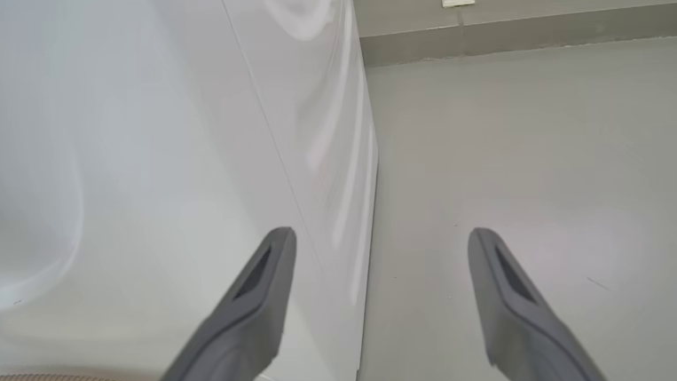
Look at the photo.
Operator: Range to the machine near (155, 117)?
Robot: Somewhere near 20.4 cm.
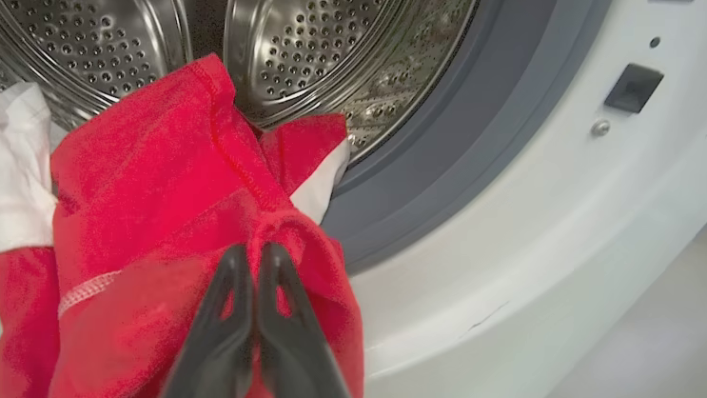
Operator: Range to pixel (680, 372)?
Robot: Somewhere near 87.8 cm.
